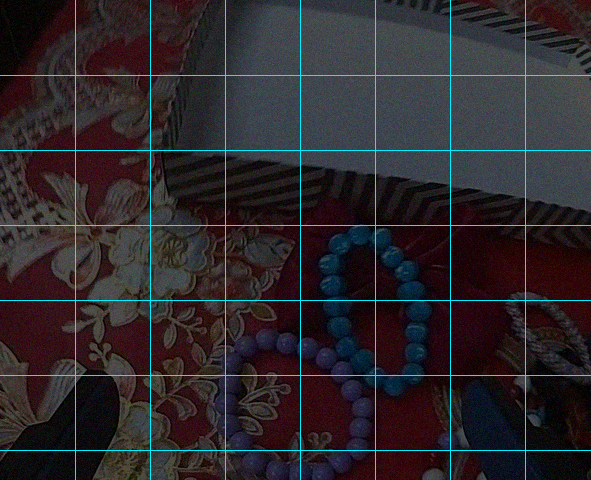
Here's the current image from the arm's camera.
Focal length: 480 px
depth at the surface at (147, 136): 27.0 cm
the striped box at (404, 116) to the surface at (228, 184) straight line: 14.0 cm
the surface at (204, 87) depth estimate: 28.1 cm
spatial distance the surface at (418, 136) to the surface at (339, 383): 17.1 cm
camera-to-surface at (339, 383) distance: 19.6 cm
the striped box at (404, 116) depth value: 30.3 cm
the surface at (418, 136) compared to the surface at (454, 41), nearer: the surface at (418, 136)
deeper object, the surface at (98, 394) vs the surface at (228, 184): the surface at (228, 184)
